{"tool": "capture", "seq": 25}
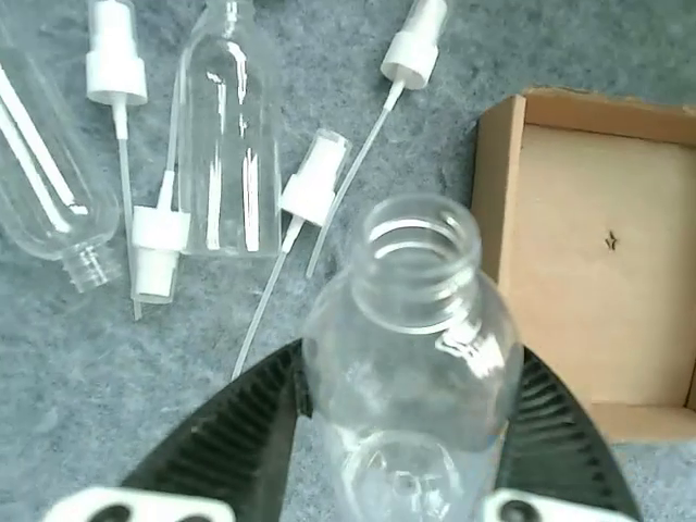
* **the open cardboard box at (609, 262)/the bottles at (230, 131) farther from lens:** the open cardboard box
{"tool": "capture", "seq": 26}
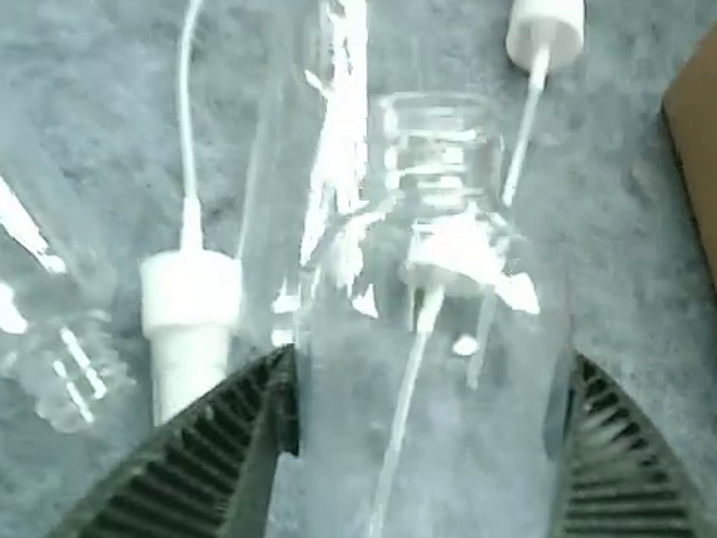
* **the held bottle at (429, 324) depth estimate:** 105 millimeters
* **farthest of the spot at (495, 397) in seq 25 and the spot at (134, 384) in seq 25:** the spot at (134, 384) in seq 25
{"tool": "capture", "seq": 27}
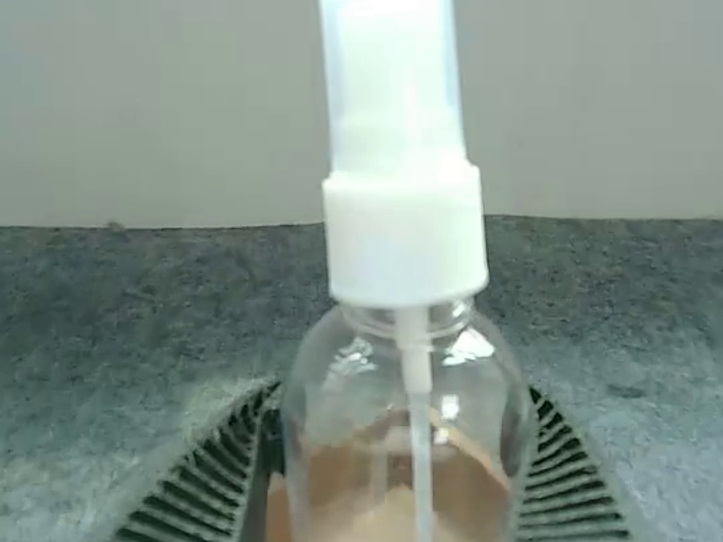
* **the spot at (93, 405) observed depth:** 257 millimeters
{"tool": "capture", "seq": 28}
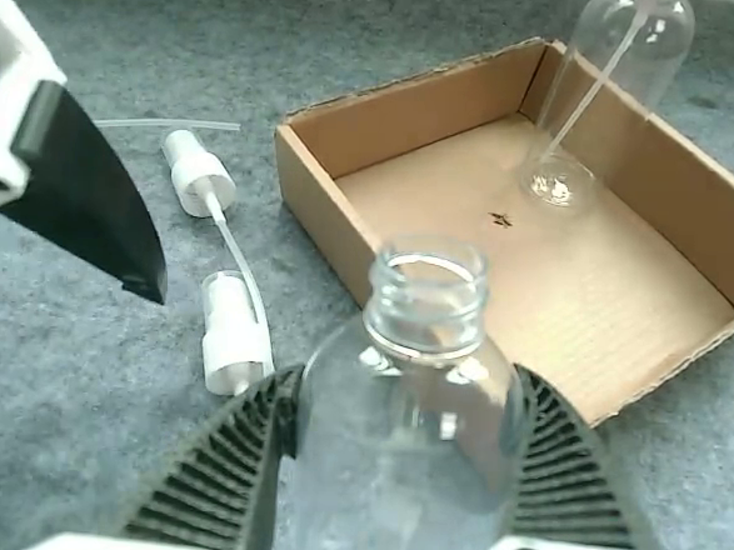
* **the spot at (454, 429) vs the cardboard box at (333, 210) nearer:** the spot at (454, 429)
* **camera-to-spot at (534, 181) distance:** 265 millimeters
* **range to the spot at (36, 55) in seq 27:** 281 millimeters
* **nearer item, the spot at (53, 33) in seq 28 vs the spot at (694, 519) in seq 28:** the spot at (694, 519) in seq 28
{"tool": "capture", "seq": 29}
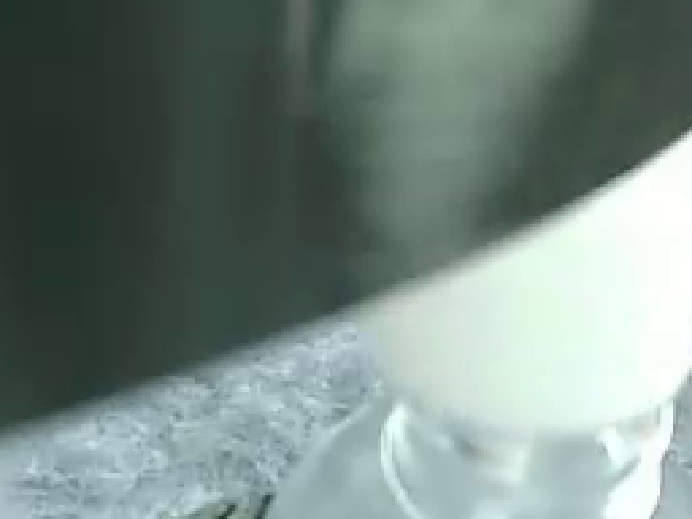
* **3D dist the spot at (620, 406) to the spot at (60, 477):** 201 millimeters
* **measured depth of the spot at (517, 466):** 85 millimeters
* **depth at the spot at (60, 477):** 261 millimeters
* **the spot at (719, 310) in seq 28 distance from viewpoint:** 242 millimeters
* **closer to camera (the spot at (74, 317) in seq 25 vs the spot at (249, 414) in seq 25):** the spot at (249, 414) in seq 25
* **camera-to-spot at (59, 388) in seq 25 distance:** 223 millimeters
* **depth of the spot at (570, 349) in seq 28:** 226 millimeters
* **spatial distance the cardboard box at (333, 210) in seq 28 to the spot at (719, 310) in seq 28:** 172 millimeters
